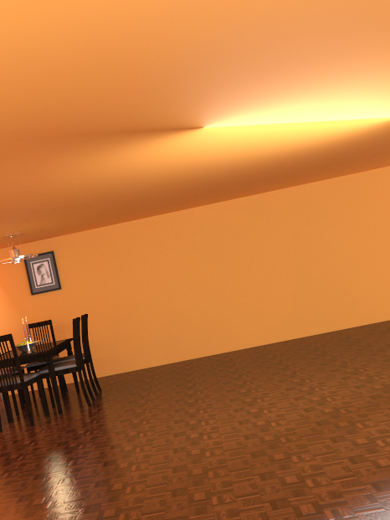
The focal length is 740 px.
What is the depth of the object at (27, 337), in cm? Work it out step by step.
Endpoints: (23, 317), (30, 351)
Actual size ≈ 31.4 cm
Size in pixels = sqrt((30 - 23)^2 + (351 - 317)^2) = 35 px
Distance = focal length * actual size / size in pixels = 740 * 31.4 / 35 = 663.9 cm
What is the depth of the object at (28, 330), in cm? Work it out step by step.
Endpoints: (24, 317), (33, 343)
Actual size ≈ 27.4 cm
Size in pixels = sqrt((33 - 24)^2 + (343 - 317)^2) = 28 px
Distance = focal length * actual size / size in pixels = 740 * 27.4 / 28 = 724.1 cm
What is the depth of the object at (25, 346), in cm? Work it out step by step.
Endpoints: (16, 347), (43, 349)
Actual size ≈ 26.1 cm
Size in pixels = sqrt((43 - 16)^2 + (349 - 347)^2) = 27 px
Distance = focal length * actual size / size in pixels = 740 * 26.1 / 27 = 715.3 cm
